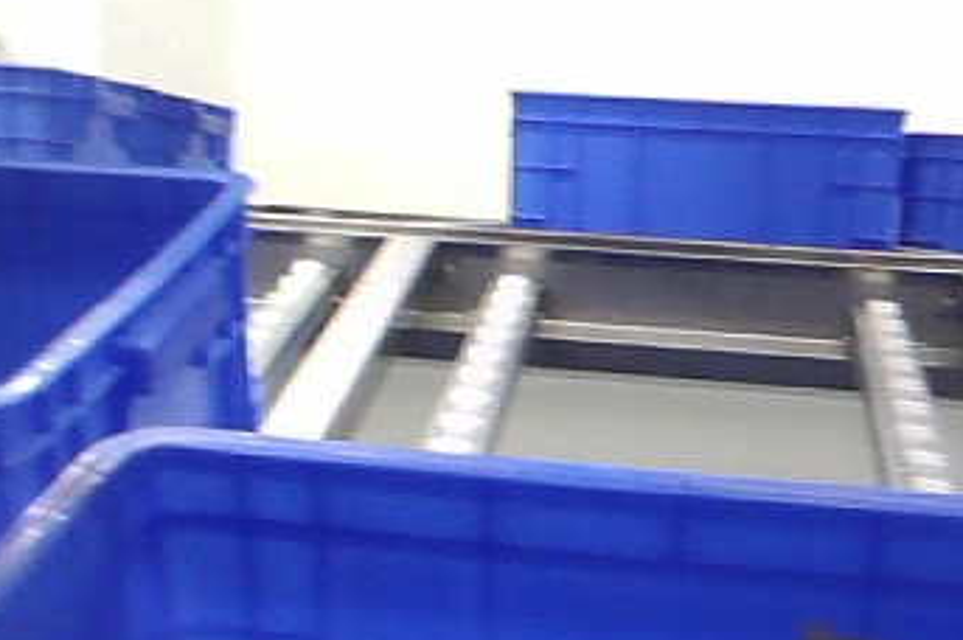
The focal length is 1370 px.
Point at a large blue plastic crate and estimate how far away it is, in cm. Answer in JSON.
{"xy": [613, 167], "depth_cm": 144.3}
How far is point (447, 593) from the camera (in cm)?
51.0
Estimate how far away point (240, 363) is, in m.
0.80
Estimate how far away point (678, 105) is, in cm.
141.9
